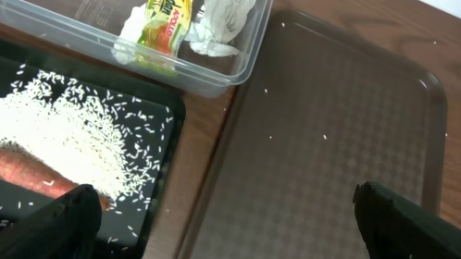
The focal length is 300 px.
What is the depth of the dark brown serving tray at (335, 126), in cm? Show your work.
True span ≈ 30.7 cm
Edge pixels: (224, 129), (438, 207)
Span in pixels = sqrt((438 - 224)^2 + (207 - 129)^2) = 228 px
Depth = focal length * true span / span in pixels = 300 * 30.7 / 228 = 40.4 cm
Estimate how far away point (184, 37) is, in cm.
37.3
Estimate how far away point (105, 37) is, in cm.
28.4
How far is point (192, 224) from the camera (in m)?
0.33
